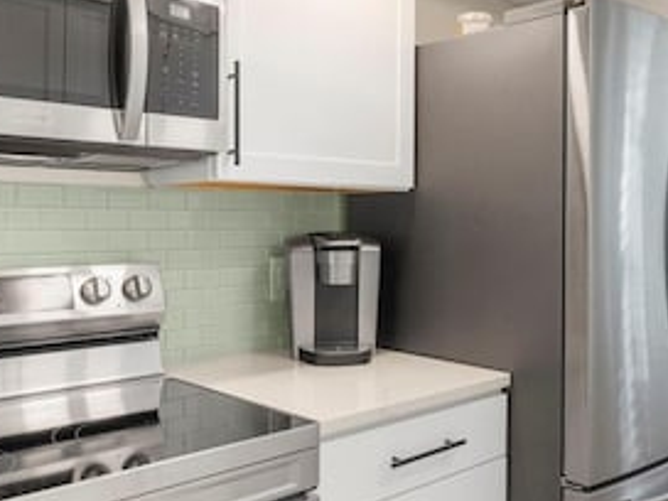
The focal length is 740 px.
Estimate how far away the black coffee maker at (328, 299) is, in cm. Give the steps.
Opposite edges: (334, 233), (334, 365)
Physical size ≈ 35.5 cm
Size in pixels = 365 - 233 = 132 px
Distance from the camera = focal length · physical size / size in pixels = 740 · 35.5 / 132 = 199.0 cm
